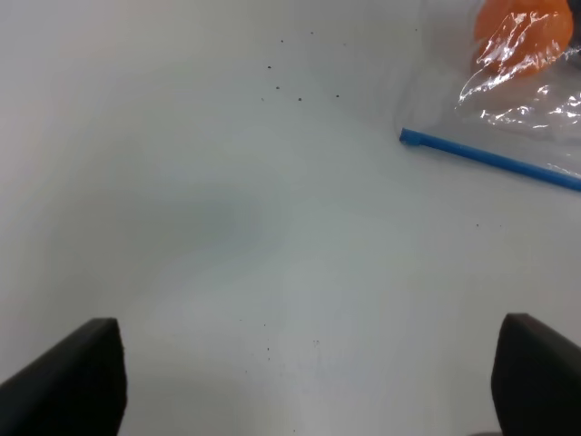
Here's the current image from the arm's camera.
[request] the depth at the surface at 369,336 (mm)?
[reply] 373 mm
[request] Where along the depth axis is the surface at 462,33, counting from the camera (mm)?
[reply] 538 mm
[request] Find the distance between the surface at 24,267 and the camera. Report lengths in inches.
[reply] 15.7 in
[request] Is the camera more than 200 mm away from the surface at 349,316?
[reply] yes
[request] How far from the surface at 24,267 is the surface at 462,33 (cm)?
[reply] 43.9 cm
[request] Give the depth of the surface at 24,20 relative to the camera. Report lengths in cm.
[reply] 52.9 cm
